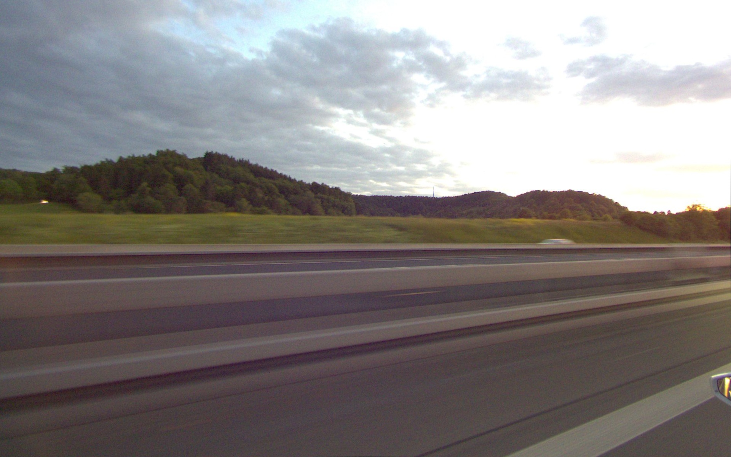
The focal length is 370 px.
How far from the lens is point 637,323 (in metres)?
6.42

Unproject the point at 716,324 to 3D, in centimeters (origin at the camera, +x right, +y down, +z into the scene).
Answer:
(605, 156, 652)

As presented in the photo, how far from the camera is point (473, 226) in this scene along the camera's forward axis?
56867 mm

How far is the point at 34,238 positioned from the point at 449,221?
47706 mm

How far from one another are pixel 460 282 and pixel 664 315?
513 cm

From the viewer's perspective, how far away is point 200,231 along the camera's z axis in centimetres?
3670

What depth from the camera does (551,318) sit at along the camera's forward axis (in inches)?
163

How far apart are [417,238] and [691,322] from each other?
40548 millimetres

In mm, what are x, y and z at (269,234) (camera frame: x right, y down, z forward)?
(-10353, 355, 39298)

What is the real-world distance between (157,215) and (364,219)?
84.9 ft

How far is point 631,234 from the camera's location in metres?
77.4

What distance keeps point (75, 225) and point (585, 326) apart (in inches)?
1555

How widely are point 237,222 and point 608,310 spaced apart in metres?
39.7

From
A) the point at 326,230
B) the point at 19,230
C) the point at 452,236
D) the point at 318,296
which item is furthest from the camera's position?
the point at 452,236

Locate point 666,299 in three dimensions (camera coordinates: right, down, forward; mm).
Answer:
(4413, 963, 5538)

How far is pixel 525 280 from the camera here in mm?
4144

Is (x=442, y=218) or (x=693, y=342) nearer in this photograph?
(x=693, y=342)

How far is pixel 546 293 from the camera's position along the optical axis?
954 centimetres

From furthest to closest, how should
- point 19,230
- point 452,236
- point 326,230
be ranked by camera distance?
1. point 452,236
2. point 326,230
3. point 19,230

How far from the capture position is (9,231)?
29592 mm

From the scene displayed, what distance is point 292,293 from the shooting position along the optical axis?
2777 millimetres

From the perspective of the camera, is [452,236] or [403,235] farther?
[452,236]

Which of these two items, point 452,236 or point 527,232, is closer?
point 452,236
